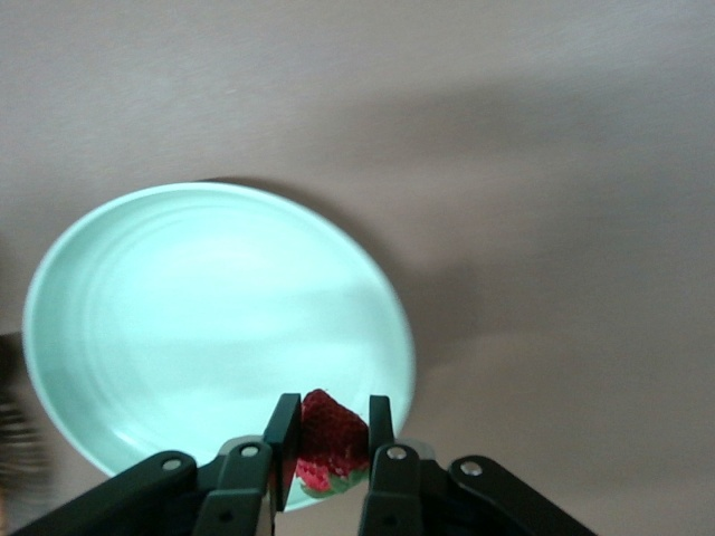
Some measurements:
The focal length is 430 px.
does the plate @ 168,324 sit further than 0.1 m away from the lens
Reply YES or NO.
YES
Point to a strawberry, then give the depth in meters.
331,441, 0.14 m
